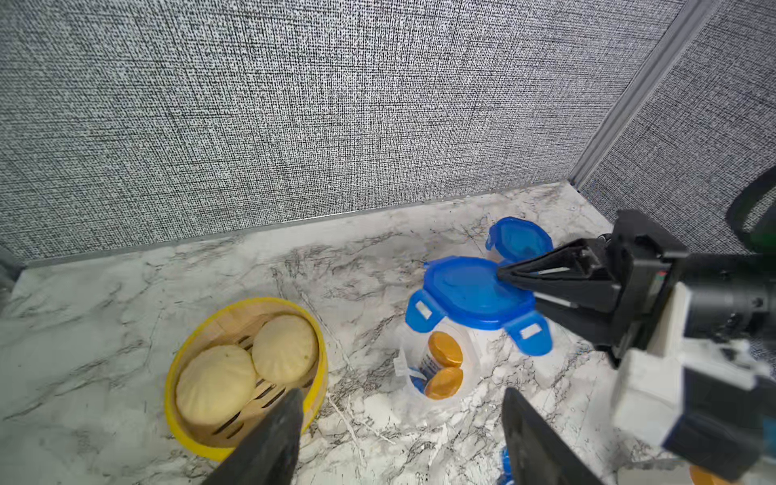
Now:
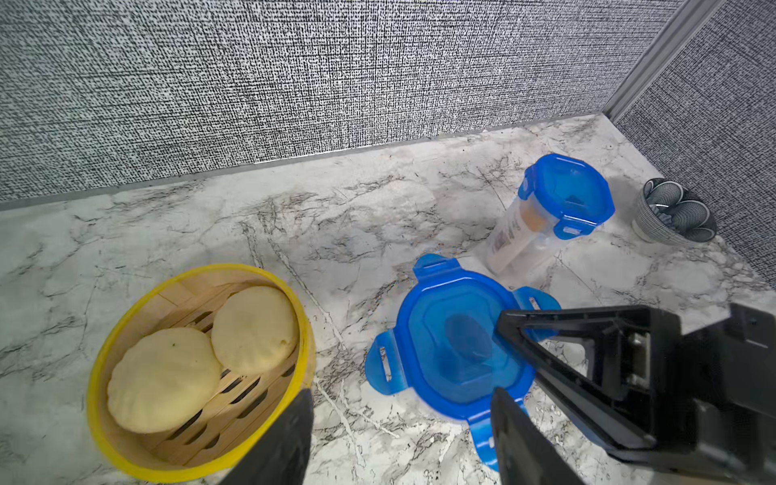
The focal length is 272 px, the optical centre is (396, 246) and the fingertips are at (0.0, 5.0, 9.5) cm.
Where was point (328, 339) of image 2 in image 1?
[338, 362]
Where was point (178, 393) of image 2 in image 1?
[226, 394]
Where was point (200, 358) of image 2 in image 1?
[244, 367]
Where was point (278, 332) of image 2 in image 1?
[302, 349]
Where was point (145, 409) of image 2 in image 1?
[203, 405]
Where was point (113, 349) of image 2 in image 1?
[181, 359]
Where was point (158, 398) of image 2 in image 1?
[212, 397]
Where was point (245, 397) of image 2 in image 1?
[272, 403]
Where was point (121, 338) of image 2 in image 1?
[187, 351]
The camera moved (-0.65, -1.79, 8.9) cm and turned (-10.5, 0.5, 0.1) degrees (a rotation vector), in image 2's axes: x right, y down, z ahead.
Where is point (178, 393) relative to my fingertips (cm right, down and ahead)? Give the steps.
Same point in image 1: (226, 394)
Lens distortion: small
Without the rotation = (226, 394) rotated by (10.5, -0.5, -0.1) degrees = (236, 335)
Shift in x = 236 - 178 = 58 px
Pixels from centre = 236 - 396 = -160 px
Depth = (focal length * move right - pixels from centre * move ahead) / shift = (272 * (-0.65) - (-160) * 8.9) / 58 = (-176.8 - (-1424)) / 58 = 1247.2 / 58 = 21.5 cm
Right of the camera ≈ -17.4 cm
Down from the camera ≈ 10.9 cm
From the fingertips = (right, down, depth) - fingertips = (-17.4, 10.9, 21.5) - (0.0, 5.0, 9.5) = (-17.4, 5.9, 12.0) cm
Would closing now pinch that exact spot? no
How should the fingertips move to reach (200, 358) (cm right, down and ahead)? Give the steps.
Same point in image 1: (244, 367)
Lens distortion: small
Without the rotation = (244, 367) rotated by (10.5, -0.5, -0.1) degrees = (250, 312)
Shift in x = 250 - 200 = 50 px
Pixels from centre = 250 - 396 = -146 px
Depth = (focal length * move right - pixels from centre * move ahead) / shift = (272 * (-0.65) - (-146) * 8.9) / 50 = (-176.8 - (-1299.4)) / 50 = 1122.6 / 50 = 22.5 cm
Right of the camera ≈ -16.4 cm
Down from the camera ≈ 8.6 cm
From the fingertips = (right, down, depth) - fingertips = (-16.4, 8.6, 22.5) - (0.0, 5.0, 9.5) = (-16.4, 3.6, 13.0) cm
Would closing now pinch that exact spot? no
